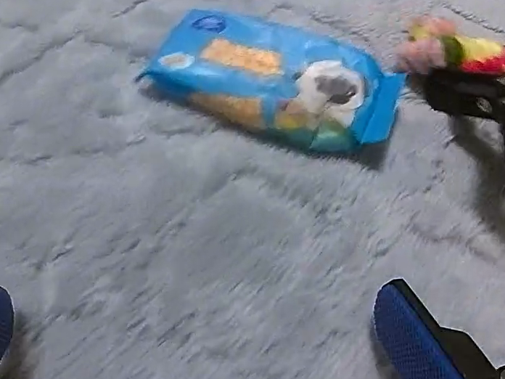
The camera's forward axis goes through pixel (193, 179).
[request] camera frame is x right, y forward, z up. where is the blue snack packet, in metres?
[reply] [0.030, 0.156, 0.025]
